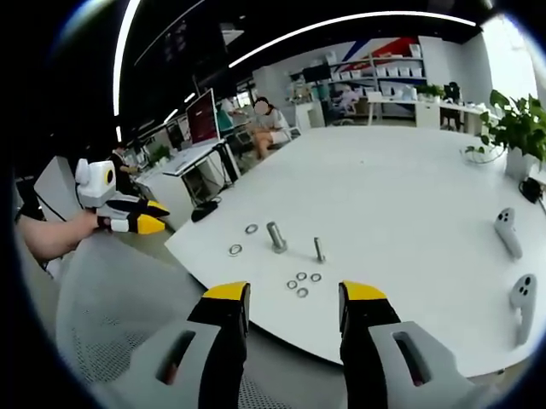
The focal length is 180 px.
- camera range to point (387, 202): 15.5 in
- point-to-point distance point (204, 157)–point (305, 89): 172.4 in
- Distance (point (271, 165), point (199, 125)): 17.5 in
